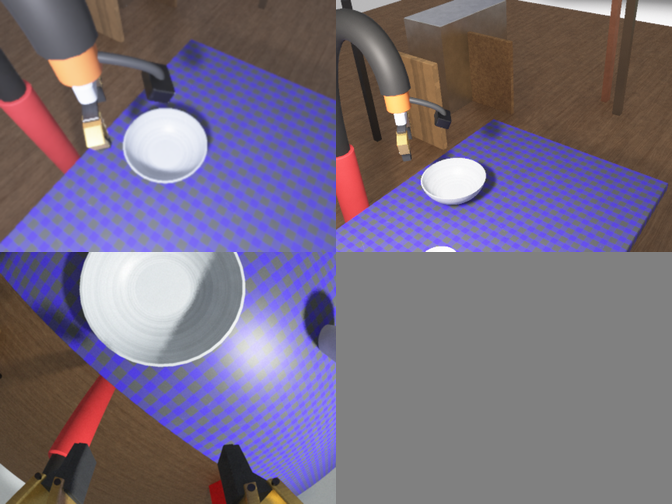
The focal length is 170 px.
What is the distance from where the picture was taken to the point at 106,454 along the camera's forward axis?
170.0 centimetres

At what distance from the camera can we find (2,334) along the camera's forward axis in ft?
3.471

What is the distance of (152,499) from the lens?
2230 millimetres

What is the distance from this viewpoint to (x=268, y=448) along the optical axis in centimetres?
34.5

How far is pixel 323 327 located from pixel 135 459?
191.8 centimetres

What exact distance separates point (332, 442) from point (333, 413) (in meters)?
0.193

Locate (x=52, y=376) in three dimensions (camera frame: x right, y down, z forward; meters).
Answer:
(-1.009, -0.016, 1.269)

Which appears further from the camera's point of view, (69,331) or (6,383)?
(6,383)

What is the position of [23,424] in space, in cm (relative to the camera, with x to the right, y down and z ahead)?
(-179.8, 58.4, 154.3)

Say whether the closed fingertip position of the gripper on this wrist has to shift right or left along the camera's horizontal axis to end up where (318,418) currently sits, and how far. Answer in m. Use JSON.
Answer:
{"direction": "right", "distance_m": 0.397}

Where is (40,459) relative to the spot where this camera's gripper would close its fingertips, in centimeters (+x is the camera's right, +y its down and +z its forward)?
(-189.9, 117.6, 175.3)

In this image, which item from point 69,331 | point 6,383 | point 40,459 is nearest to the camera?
point 69,331

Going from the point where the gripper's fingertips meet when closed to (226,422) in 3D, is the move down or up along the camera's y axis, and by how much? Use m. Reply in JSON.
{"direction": "down", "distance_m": 0.031}

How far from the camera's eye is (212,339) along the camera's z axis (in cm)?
18.4

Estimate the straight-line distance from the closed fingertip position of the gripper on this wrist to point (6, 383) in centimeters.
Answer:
213.7

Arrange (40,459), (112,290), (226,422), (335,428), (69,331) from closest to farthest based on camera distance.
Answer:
(112,290) < (69,331) < (226,422) < (335,428) < (40,459)

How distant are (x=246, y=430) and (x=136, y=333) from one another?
27.6 centimetres

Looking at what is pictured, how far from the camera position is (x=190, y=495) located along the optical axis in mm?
2193

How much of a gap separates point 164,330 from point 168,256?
0.096 m

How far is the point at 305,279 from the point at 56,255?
38.4 cm

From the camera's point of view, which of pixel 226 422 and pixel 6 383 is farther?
pixel 6 383

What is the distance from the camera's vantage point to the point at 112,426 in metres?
1.511

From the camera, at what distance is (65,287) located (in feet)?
0.618

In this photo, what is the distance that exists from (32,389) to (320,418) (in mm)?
2022

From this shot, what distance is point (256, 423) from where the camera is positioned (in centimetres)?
30.2

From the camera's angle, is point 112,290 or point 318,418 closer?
point 112,290

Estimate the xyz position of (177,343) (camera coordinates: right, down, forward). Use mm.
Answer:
(12, -41, 204)
